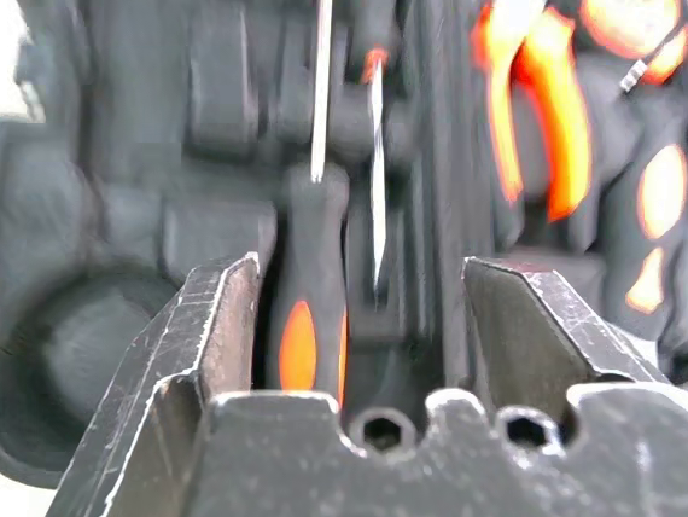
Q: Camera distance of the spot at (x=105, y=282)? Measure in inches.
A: 5.4 inches
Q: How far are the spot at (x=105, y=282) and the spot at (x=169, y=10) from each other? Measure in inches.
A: 4.3 inches
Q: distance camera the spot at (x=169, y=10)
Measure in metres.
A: 0.177 metres
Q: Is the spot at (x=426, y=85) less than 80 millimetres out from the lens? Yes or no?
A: no
